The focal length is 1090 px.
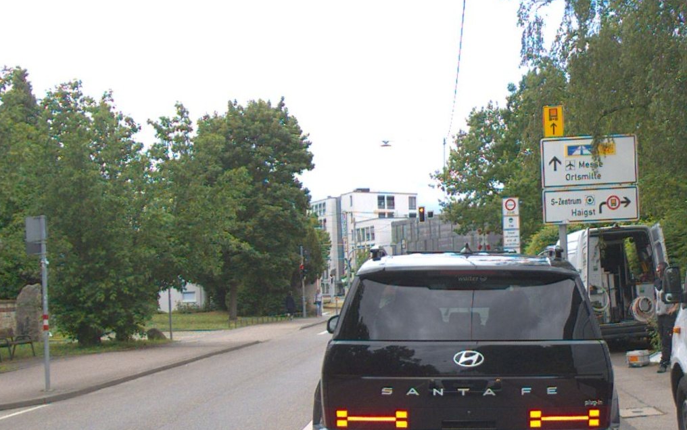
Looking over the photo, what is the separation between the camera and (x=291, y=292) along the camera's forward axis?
72.9 m

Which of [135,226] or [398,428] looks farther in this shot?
[135,226]

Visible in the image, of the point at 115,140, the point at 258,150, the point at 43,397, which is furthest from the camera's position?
the point at 258,150

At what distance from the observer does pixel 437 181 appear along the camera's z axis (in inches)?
2470

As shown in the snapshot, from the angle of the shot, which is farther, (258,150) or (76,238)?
(258,150)

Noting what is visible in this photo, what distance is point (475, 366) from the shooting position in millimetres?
5874

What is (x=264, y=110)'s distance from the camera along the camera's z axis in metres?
61.3

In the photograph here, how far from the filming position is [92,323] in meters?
32.9

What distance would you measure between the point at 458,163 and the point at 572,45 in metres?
39.2

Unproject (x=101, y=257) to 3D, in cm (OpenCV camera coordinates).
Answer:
(-702, 121, 3284)

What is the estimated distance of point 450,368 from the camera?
5.56m

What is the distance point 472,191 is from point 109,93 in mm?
32882

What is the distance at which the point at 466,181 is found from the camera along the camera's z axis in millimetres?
63577

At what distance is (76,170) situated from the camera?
3273 centimetres

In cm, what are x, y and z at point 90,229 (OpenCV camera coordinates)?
(-737, 42, 3319)

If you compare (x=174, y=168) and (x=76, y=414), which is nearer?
(x=76, y=414)

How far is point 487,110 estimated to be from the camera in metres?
63.1

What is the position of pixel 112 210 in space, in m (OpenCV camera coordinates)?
(-6.60, -0.10, 32.54)

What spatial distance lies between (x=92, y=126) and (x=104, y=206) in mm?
2251

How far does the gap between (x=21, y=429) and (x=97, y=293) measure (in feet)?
61.3

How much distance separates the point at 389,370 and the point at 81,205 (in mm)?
27484

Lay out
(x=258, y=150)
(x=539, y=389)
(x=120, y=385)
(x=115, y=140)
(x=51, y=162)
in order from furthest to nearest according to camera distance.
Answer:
1. (x=258, y=150)
2. (x=115, y=140)
3. (x=51, y=162)
4. (x=120, y=385)
5. (x=539, y=389)

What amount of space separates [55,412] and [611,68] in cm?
1228
